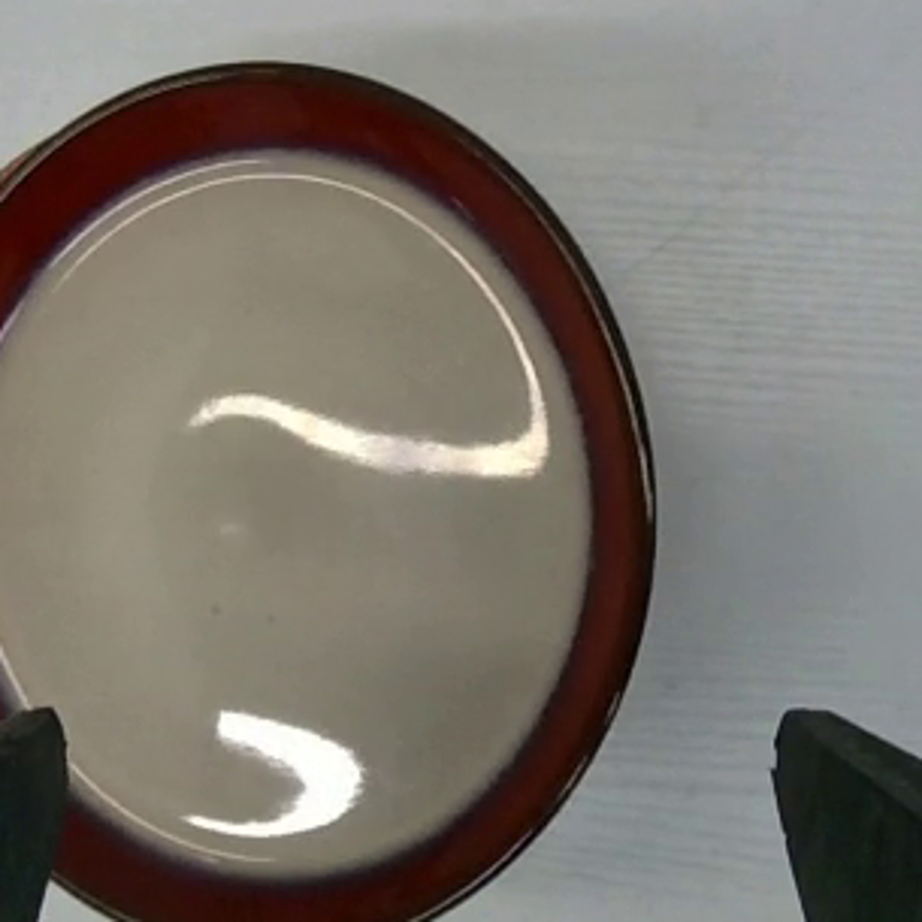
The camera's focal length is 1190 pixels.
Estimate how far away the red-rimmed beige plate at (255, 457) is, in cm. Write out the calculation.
True size ≈ 19.7 cm
Edge pixels: (117, 100), (418, 920)
Size in the image = √((418 − 117)² + (920 − 100)²) = 873 px
Depth = focal length × true size / size in the image = 1190 × 19.7 / 873 = 26.9 cm
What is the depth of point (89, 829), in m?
0.29
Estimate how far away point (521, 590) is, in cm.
26.3
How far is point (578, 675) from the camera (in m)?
0.25
